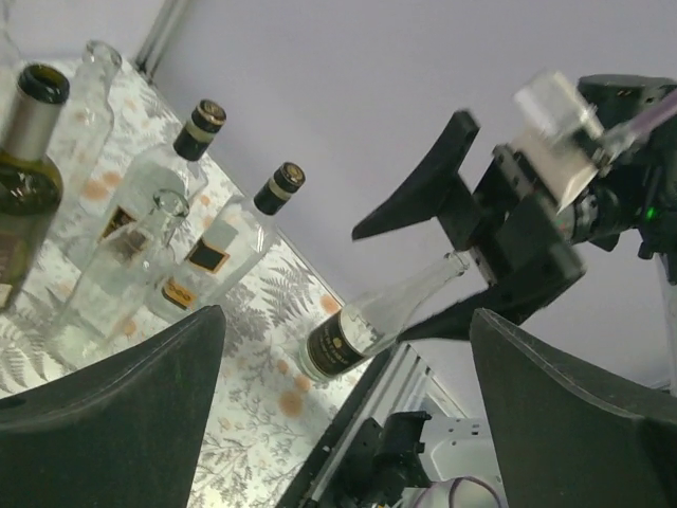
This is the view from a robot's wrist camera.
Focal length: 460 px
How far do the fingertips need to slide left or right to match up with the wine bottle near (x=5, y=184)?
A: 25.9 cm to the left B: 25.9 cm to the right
A: 25.9 cm to the left
